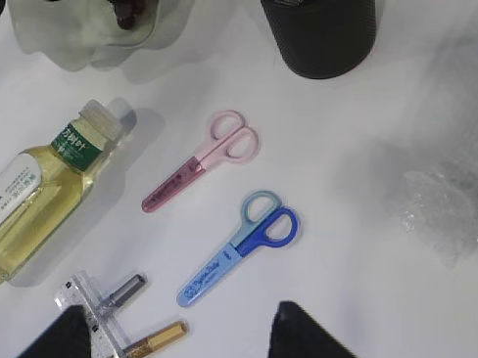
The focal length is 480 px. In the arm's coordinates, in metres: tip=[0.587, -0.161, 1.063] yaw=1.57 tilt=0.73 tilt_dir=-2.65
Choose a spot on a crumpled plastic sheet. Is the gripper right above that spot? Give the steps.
Crumpled plastic sheet: at (444, 211)
Going straight down, the gripper lands at: (308, 313)
Error right in the picture ~ 0.100 m
Error up in the picture ~ 0.071 m
Picture right, in the arm's axes = (cos(yaw), sin(yaw)) = (cos(1.57), sin(1.57)) = (0.001, 1.000)
Picture up, in the arm's axes = (-sin(yaw), cos(yaw)) = (-1.000, 0.001)
Move = error right * picture right + error up * picture up = 0.100 * (0.001, 1.000) + 0.071 * (-1.000, 0.001) = (-0.071, 0.100) m
Target = tip + move = (0.587, -0.161) + (-0.071, 0.100) = (0.516, -0.061) m
Distance to move = sqrt((-0.071)**2 + 0.100**2) = 0.123 m
Lined up (within 0.02 m)? 0.123 >= 0.02, so no
